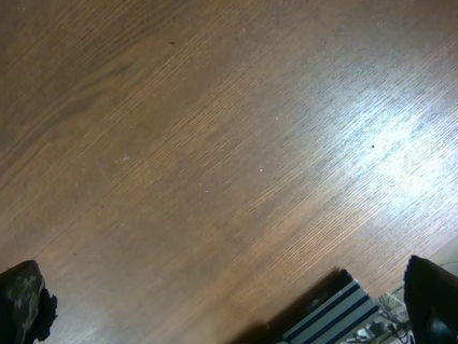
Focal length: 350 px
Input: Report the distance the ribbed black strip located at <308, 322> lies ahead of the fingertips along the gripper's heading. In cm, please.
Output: About 20.8 cm
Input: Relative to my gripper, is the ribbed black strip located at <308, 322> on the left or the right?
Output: Right
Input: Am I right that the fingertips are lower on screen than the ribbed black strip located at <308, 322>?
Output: No
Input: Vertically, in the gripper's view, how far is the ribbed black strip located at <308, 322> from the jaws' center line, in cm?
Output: Down 26.8 cm
